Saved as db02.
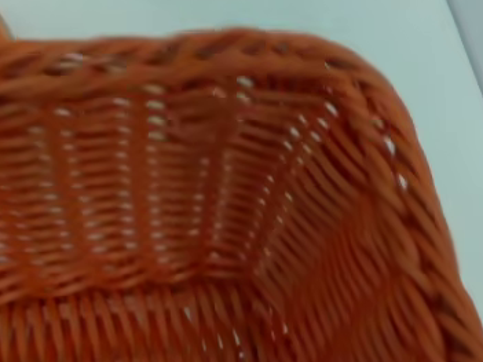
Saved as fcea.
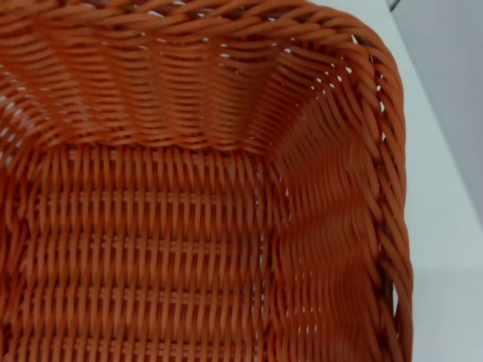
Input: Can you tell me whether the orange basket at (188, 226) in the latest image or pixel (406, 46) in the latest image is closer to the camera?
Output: orange basket at (188, 226) in the latest image
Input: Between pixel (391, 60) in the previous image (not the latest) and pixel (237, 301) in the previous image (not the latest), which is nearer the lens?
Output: pixel (237, 301) in the previous image (not the latest)
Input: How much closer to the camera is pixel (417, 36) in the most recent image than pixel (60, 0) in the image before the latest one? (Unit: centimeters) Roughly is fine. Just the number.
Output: 9
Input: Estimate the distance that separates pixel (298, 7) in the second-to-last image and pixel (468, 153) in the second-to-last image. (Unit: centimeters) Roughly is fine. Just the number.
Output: 12
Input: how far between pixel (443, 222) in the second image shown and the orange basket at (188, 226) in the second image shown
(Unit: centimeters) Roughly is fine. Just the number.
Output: 15
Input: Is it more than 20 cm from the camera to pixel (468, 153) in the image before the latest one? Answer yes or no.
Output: Yes
